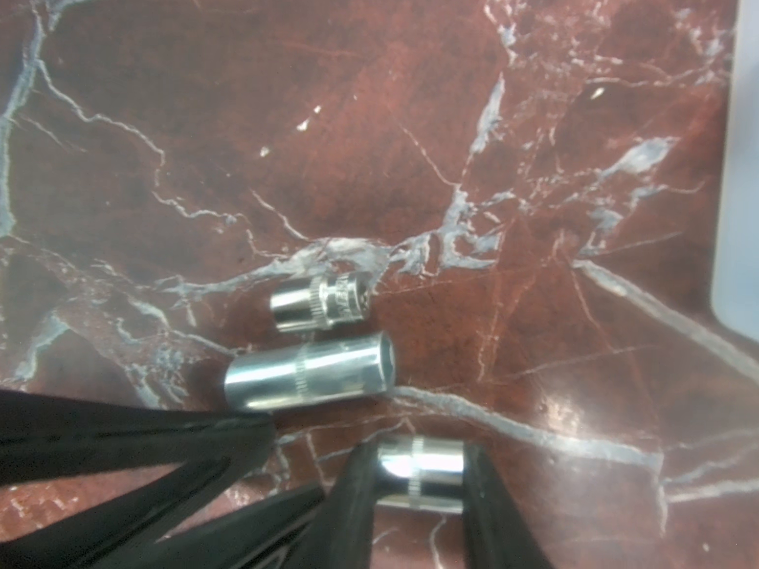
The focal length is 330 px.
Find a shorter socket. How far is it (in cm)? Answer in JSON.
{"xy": [318, 303], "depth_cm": 10.4}
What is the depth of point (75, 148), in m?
0.12
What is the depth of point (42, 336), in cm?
12.3
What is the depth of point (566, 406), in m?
0.10
